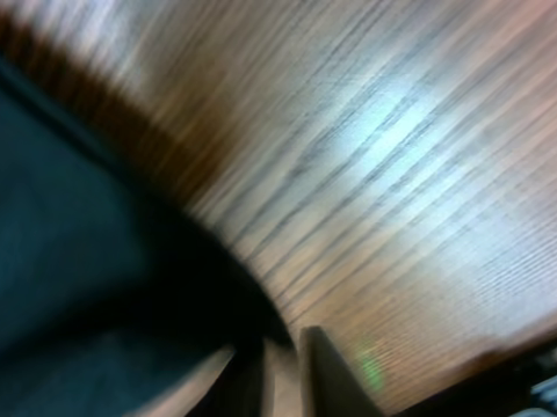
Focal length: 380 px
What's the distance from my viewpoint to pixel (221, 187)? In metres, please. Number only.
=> 0.129
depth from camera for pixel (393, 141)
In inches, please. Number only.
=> 4.8
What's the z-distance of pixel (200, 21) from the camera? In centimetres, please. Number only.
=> 9.6
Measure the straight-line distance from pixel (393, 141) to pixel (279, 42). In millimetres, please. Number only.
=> 49
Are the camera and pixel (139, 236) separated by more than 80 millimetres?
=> Yes
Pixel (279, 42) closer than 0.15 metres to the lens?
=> Yes
